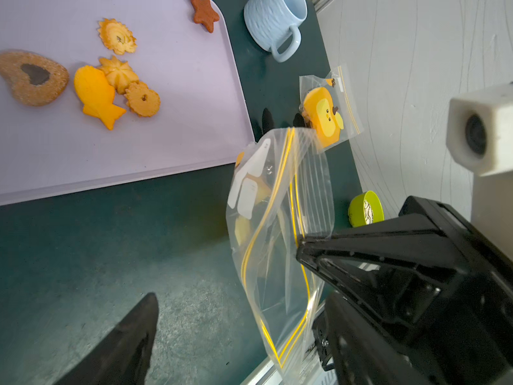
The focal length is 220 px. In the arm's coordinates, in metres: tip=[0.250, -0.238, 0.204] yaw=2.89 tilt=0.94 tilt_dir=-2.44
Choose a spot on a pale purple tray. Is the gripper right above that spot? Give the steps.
Pale purple tray: at (16, 153)
Where the gripper would land: (134, 270)
Error right in the picture ≈ -0.111 m
Error up in the picture ≈ 0.102 m
Picture right, in the arm's axes = (cos(yaw), sin(yaw)) = (cos(2.89), sin(2.89)) = (-0.969, 0.249)
Picture up, in the arm's axes = (-sin(yaw), cos(yaw)) = (-0.249, -0.969)
Move = error right × picture right + error up × picture up = -0.111 × (-0.969, 0.249) + 0.102 × (-0.249, -0.969) = (0.082, -0.126) m
Target = tip + move = (0.250, -0.238) + (0.082, -0.126) = (0.332, -0.364) m
Distance to move = √(0.082² + (-0.126)²) = 0.150 m
Lined up (within 0.02 m)? 0.150 ≥ 0.02, so no
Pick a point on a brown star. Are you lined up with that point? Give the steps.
Brown star: at (204, 16)
Where the gripper would land: (134, 270)
Error right in the picture ≈ 0.060 m
Error up in the picture ≈ 0.355 m
Picture right, in the arm's axes = (cos(yaw), sin(yaw)) = (cos(2.89), sin(2.89)) = (-0.969, 0.249)
Picture up, in the arm's axes = (-sin(yaw), cos(yaw)) = (-0.249, -0.969)
Move = error right × picture right + error up × picture up = 0.060 × (-0.969, 0.249) + 0.355 × (-0.249, -0.969) = (-0.147, -0.329) m
Target = tip + move = (0.250, -0.238) + (-0.147, -0.329) = (0.103, -0.567) m
Distance to move = √((-0.147)² + (-0.329)²) = 0.360 m
Lined up (within 0.02 m)? 0.360 ≥ 0.02, so no
